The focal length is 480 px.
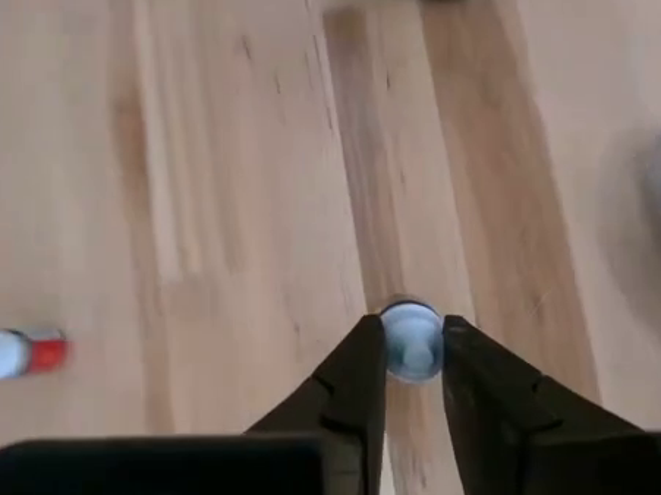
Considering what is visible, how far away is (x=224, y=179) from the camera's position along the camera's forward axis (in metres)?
0.216

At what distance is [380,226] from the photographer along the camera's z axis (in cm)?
20.3

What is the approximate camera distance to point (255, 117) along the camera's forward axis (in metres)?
0.218

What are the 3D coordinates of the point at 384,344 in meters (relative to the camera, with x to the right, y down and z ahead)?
(0.010, 0.019, 0.090)

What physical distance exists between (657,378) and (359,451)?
0.177 m

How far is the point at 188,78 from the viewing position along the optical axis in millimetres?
225

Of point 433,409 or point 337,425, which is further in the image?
point 433,409

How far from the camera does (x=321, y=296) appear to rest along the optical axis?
203 millimetres

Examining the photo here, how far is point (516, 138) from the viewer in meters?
0.200

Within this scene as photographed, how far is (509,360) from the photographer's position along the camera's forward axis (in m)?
0.078

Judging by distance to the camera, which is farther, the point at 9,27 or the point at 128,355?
the point at 9,27

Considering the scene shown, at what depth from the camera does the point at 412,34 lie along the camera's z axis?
212 millimetres

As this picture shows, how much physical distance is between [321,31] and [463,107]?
0.074 metres

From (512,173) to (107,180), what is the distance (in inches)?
7.06

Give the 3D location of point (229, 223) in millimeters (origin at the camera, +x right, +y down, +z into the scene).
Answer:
(-44, -10, 213)

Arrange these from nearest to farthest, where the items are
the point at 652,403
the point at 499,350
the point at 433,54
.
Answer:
1. the point at 499,350
2. the point at 652,403
3. the point at 433,54

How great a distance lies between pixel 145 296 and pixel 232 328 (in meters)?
0.041

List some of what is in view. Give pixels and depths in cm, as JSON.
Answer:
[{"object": "dropper bottle", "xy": [408, 340], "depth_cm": 10.2}]
